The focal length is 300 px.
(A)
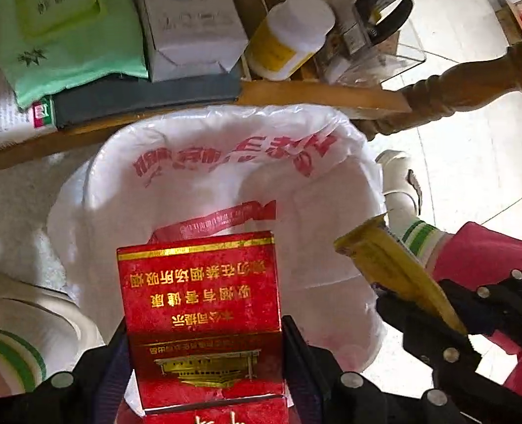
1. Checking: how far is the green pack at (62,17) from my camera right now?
5.5 in.
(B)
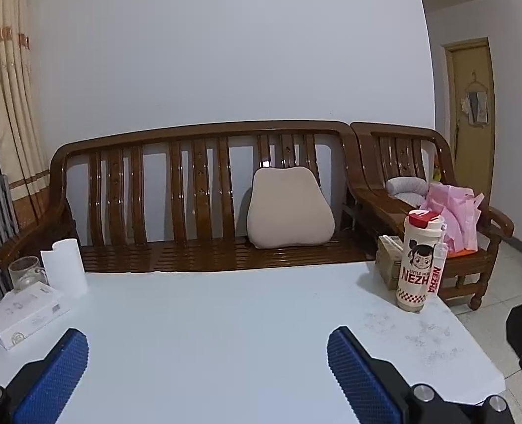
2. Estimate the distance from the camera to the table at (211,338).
19.2 in.
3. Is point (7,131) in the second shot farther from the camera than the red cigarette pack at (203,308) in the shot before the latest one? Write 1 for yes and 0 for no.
1
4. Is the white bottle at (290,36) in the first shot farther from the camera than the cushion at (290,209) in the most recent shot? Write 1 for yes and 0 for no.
0
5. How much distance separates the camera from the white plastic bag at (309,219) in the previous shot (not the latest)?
12.4 in.
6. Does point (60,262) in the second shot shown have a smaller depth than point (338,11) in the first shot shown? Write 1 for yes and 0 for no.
0
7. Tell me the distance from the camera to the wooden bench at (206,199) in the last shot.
58.8 in.
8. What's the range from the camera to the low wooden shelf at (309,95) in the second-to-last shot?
11.0 in.
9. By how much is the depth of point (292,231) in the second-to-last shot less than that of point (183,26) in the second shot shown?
39.7 in.
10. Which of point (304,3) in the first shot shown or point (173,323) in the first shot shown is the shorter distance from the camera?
Point (173,323) in the first shot shown.
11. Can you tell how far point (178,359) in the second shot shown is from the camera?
17.0 in.
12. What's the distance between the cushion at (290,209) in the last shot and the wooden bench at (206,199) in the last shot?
16.6 in.
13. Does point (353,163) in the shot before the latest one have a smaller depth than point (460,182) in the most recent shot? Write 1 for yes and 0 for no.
1
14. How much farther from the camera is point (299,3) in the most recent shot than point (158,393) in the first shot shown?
51.1 in.
